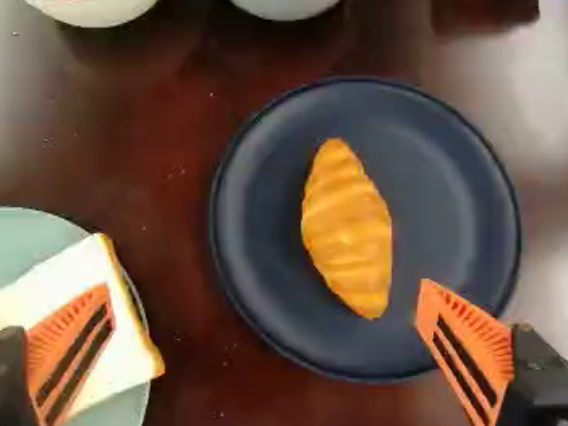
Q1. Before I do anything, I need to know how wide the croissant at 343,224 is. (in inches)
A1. The croissant at 343,224: about 2.6 in.

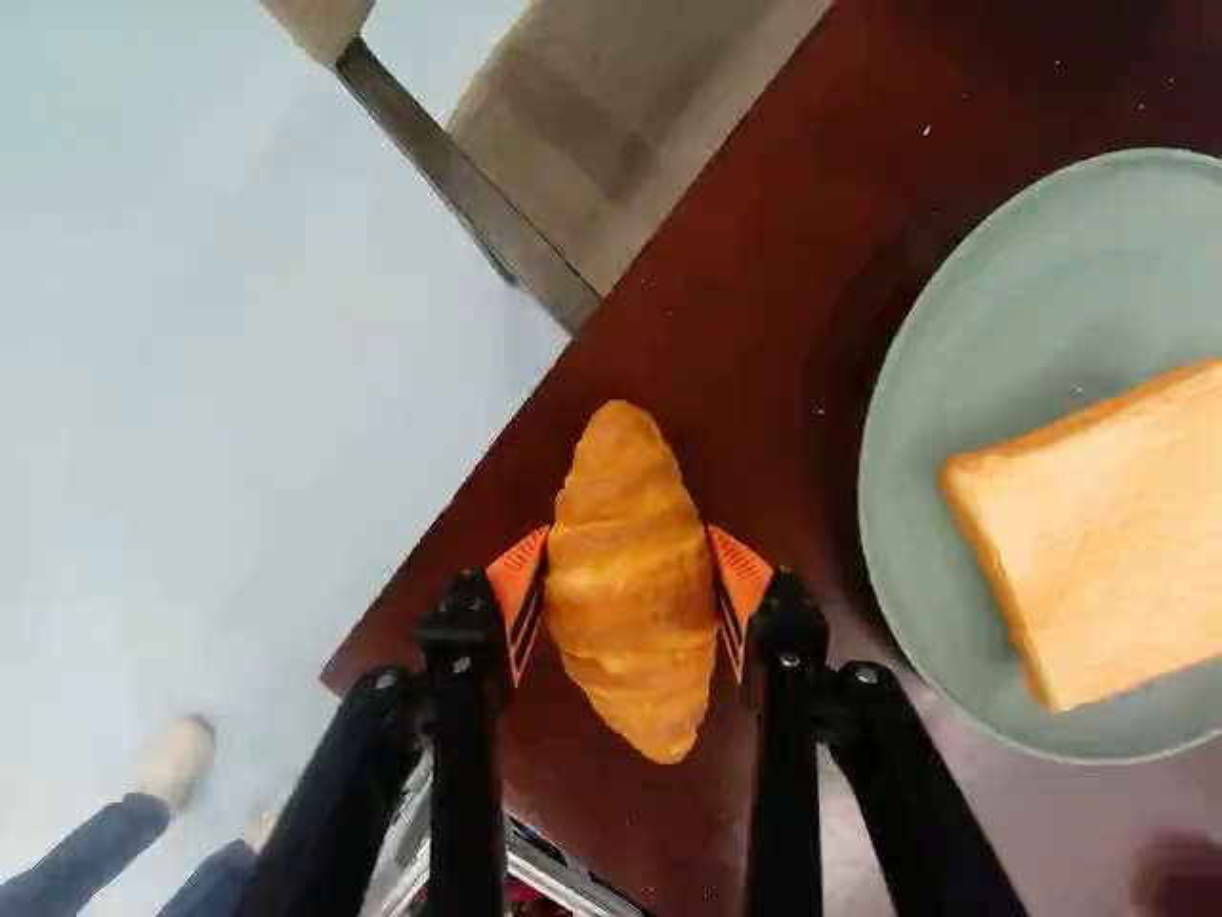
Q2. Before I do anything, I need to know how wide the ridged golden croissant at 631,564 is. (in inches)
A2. The ridged golden croissant at 631,564: about 2.3 in.

